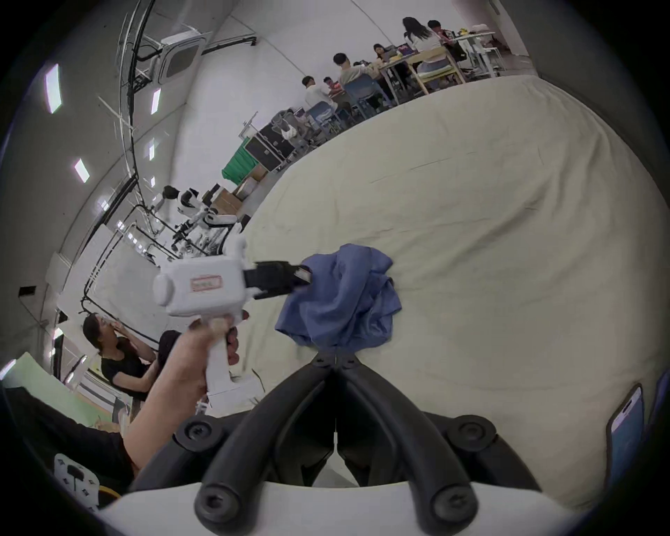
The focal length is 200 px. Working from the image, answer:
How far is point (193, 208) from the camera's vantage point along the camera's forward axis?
6.896 feet

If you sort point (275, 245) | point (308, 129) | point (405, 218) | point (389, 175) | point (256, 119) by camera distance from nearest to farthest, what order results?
point (405, 218) → point (389, 175) → point (275, 245) → point (308, 129) → point (256, 119)

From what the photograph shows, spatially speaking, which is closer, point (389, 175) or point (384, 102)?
point (389, 175)

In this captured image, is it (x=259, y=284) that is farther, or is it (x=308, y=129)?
(x=308, y=129)

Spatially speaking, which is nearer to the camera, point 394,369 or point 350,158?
point 394,369

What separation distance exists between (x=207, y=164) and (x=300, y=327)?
9.956 metres

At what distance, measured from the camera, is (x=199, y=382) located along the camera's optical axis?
7.81 inches

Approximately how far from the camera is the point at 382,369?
10.04 inches

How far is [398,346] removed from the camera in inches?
10.21

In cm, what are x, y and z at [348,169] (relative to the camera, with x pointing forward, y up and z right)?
(70.0, 38.1, 5.4)

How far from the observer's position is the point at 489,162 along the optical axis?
0.300 meters

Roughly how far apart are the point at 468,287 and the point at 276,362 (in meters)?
0.406

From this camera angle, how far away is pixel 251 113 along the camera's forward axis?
5.327m

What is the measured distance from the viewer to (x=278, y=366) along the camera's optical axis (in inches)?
15.42

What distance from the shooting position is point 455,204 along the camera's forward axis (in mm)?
318

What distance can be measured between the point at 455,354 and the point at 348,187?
0.566 metres

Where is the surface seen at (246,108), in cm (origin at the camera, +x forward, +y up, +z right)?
(512.6, 575.6, -314.7)

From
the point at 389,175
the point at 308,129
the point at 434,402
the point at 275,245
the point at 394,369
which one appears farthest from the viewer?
the point at 308,129

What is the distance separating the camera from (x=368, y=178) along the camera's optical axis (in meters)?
0.569

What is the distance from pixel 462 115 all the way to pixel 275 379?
938 millimetres

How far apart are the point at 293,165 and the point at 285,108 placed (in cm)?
573.0

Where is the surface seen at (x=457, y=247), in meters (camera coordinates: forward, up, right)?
(0.276, 0.033, 0.195)

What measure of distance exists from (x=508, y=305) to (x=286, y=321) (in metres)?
0.351
